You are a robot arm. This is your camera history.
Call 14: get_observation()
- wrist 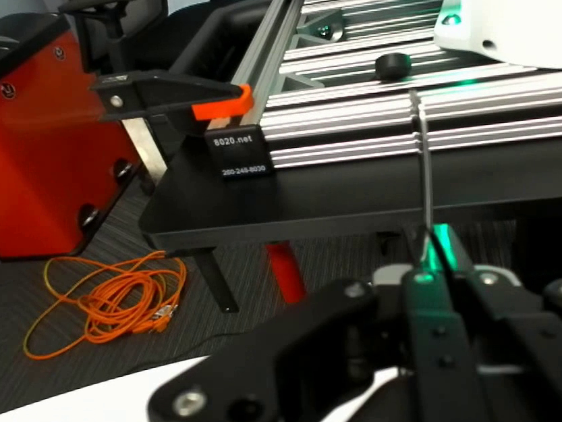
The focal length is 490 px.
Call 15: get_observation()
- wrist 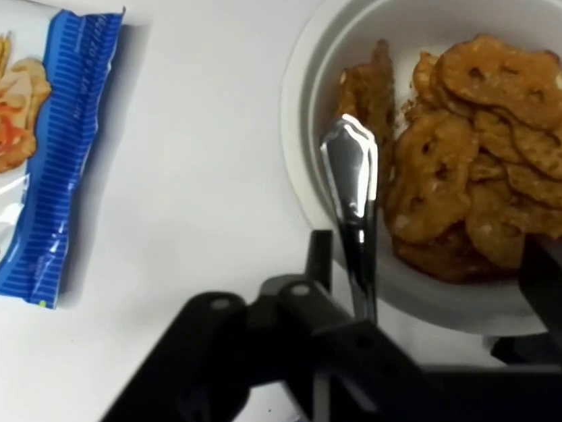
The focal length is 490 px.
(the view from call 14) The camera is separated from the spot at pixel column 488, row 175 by 28.1 centimetres.
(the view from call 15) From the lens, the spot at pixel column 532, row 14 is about 18.7 centimetres away.
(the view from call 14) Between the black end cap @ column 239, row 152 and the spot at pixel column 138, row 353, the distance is 121.8 centimetres.
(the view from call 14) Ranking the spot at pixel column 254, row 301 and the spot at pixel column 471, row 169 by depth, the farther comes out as the spot at pixel column 254, row 301.
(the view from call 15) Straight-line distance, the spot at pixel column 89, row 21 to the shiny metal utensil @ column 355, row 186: 15.3 centimetres.
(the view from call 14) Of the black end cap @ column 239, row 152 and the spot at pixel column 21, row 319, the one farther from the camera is the spot at pixel column 21, row 319.
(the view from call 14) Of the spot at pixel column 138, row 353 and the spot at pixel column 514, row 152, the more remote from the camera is the spot at pixel column 138, row 353.
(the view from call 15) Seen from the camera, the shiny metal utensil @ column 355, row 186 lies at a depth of 16.5 centimetres.
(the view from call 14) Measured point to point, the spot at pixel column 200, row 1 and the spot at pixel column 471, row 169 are 219.6 centimetres apart.
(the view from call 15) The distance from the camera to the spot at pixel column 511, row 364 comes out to 20.2 centimetres.
